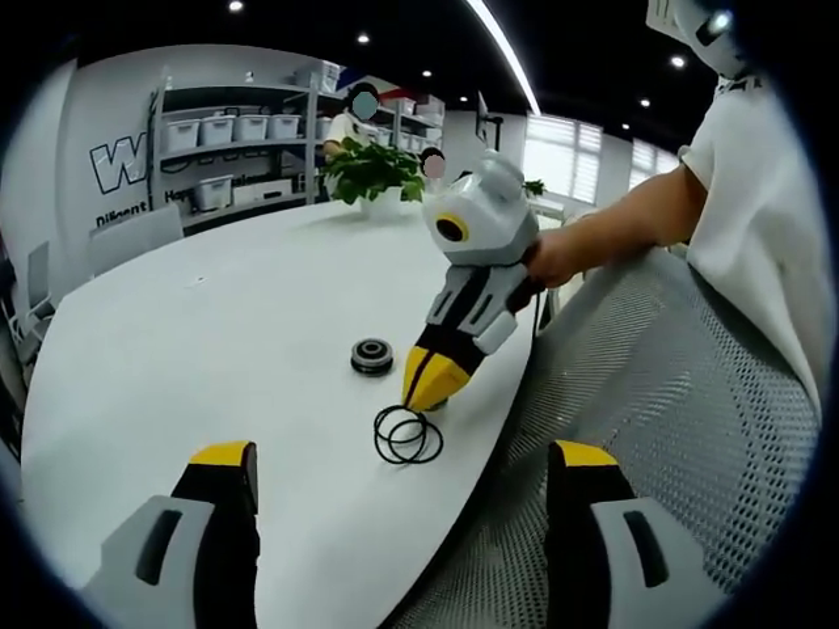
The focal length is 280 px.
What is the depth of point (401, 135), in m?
3.13
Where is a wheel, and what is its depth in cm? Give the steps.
Location: (375, 355)
Opposite edges: (350, 357), (393, 357)
Size in the image = 393 - 350 = 43 px
Physical size: about 4.3 cm
Distance = focal length * physical size / size in the image = 280 * 4.3 / 43 = 28.0 cm
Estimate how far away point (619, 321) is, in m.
0.21
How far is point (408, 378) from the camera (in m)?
0.21
